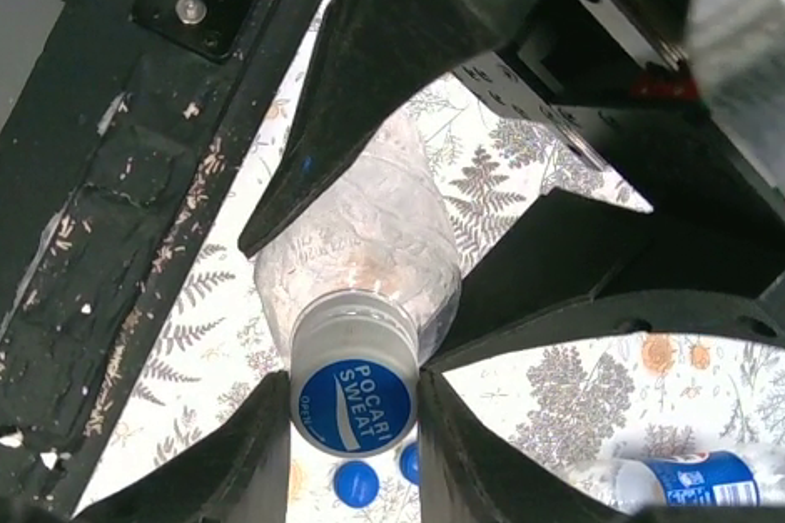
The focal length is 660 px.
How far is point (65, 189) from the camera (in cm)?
42.3
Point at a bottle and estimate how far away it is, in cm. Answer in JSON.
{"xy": [356, 283], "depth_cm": 16.7}
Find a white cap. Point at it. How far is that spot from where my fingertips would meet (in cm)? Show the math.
Where the fingertips would meet: pixel (356, 384), depth ~ 14.9 cm
White cap: pixel (353, 366), depth ~ 13.9 cm
Forward = object depth - fingertip depth = 13.9 - 14.9 = -1.0 cm
Right of the fingertips ~ -0.1 cm
Down from the fingertips ~ -0.5 cm
Straight-line distance = sqrt(forward**2 + right**2 + down**2) = sqrt((-1.0)**2 + (-0.1)**2 + (-0.5)**2) = 1.1 cm
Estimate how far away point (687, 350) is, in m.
0.519
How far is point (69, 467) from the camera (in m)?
0.417
